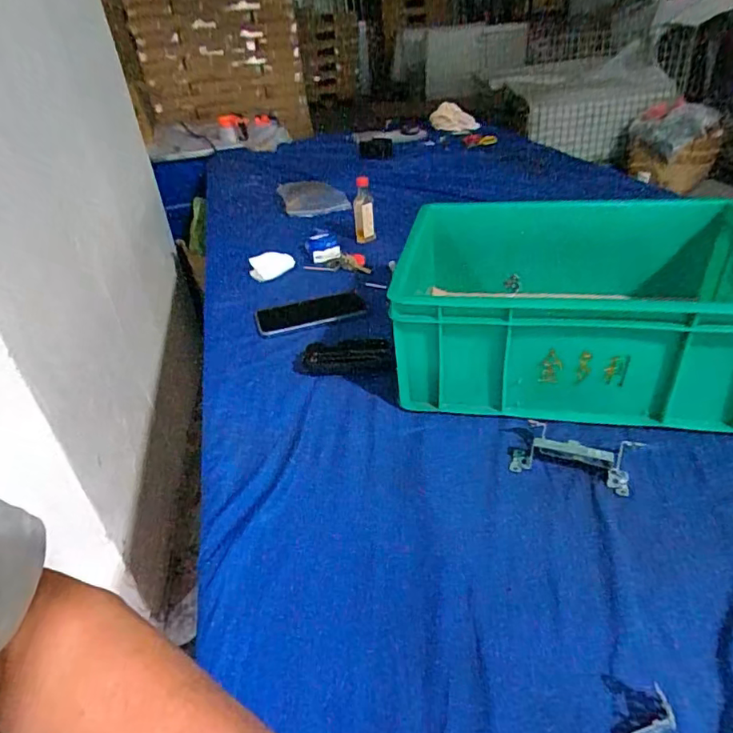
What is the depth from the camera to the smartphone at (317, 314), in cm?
79.5
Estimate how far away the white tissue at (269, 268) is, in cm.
94.1
